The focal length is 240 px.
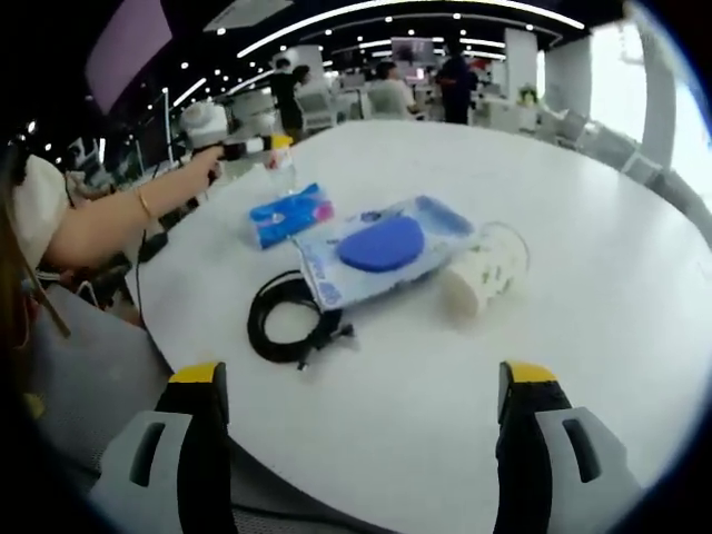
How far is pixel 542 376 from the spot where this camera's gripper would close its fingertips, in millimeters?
88

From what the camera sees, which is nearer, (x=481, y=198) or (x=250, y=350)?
(x=250, y=350)

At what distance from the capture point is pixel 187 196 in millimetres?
268

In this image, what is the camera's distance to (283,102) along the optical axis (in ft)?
9.082

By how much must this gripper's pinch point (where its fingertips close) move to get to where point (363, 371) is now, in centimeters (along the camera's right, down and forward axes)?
(-0.9, 3.8, 6.2)

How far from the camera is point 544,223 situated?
0.299 metres

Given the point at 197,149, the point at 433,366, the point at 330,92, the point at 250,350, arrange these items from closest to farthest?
the point at 433,366 → the point at 250,350 → the point at 197,149 → the point at 330,92

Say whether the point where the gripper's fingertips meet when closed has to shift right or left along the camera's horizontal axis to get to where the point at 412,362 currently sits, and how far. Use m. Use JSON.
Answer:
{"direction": "right", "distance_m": 0.034}

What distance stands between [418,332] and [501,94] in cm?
555.2

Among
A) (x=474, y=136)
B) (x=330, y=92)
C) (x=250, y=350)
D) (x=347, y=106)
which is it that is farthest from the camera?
(x=347, y=106)

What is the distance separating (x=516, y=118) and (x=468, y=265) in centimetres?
303.3

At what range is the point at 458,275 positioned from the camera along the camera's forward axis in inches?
7.55

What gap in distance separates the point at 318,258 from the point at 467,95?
2.646 meters

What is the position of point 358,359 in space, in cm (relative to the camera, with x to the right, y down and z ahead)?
(-0.1, 8.6, 19.8)

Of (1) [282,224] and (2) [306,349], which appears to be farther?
(1) [282,224]

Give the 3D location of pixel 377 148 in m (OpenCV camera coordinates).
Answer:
(0.050, -0.335, 0.632)

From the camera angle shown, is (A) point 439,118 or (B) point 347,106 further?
(B) point 347,106

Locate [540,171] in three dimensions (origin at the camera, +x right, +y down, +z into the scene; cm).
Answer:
(46.6, -23.7, 44.8)

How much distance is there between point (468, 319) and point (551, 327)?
0.097 m

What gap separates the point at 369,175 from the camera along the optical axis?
0.484 m

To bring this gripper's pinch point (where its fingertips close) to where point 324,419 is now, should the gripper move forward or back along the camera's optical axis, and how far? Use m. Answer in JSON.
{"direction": "forward", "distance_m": 0.032}

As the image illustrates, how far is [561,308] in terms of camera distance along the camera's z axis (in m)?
0.190

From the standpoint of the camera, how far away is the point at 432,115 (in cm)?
237.0

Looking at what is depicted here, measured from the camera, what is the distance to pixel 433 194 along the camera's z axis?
394 millimetres

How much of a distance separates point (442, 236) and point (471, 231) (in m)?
0.039

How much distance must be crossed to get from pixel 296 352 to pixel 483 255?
0.192m

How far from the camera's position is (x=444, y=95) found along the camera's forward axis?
6.404 feet
